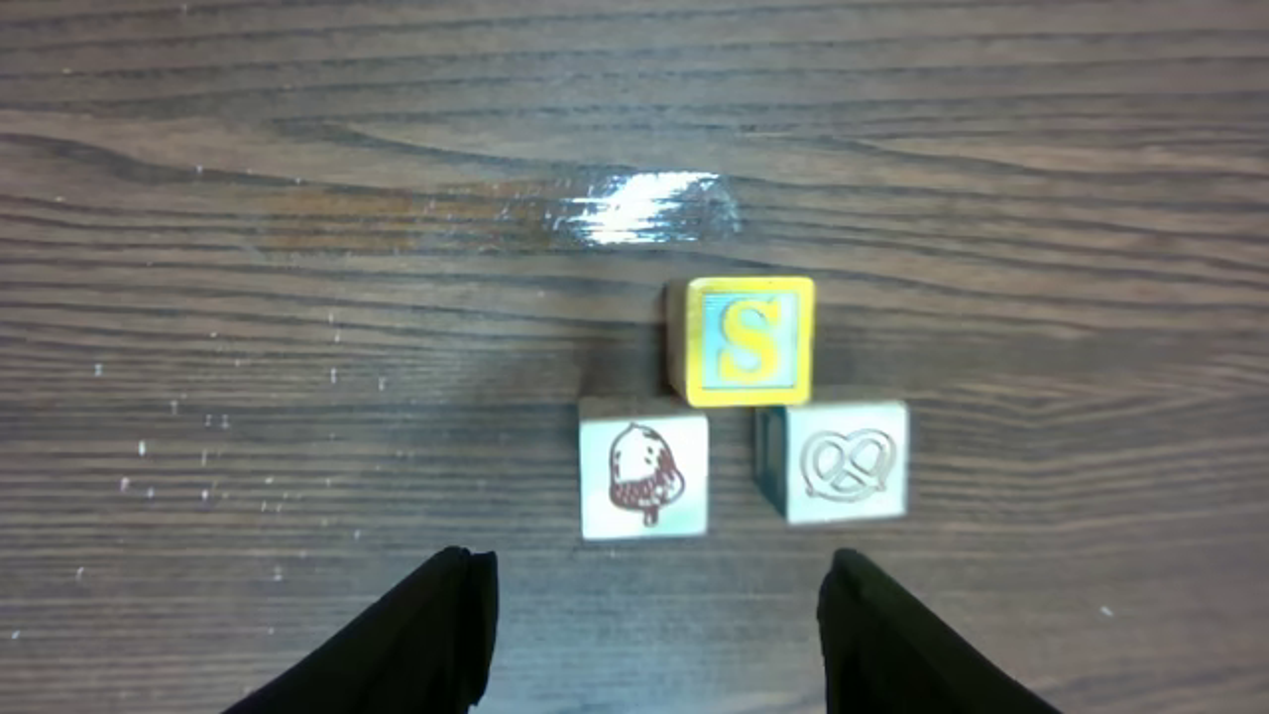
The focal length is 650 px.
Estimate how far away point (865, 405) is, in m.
0.156
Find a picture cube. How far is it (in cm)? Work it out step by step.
Pixel: (738, 318)
Opposite edges: (740, 278), (740, 405)
Size in the image = 405 - 278 = 127 px
Real size ≈ 3.0 cm
Depth = focal length · real size / size in the image = 650 · 3.0 / 127 = 15.4 cm
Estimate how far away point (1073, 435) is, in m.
0.195
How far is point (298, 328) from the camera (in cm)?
16.9
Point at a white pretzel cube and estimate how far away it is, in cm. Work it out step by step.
Pixel: (829, 453)
Opposite edges: (756, 465), (906, 461)
Size in the image = √((906 - 756)² + (465 - 461)²) = 150 px
Real size ≈ 3.8 cm
Depth = focal length · real size / size in the image = 650 · 3.8 / 150 = 16.5 cm
